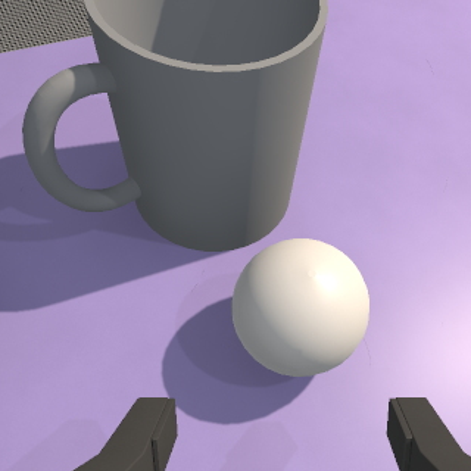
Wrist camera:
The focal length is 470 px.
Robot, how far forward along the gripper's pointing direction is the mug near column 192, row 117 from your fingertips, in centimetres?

About 3.8 centimetres.

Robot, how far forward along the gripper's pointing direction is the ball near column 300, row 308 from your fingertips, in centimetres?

About 2.5 centimetres.

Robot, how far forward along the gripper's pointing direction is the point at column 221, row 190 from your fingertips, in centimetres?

About 6.6 centimetres.

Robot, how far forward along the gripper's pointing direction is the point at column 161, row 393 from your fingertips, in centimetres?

About 4.6 centimetres.

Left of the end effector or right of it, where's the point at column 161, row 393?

left

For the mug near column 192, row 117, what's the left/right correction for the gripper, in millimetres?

Approximately 30 millimetres left.

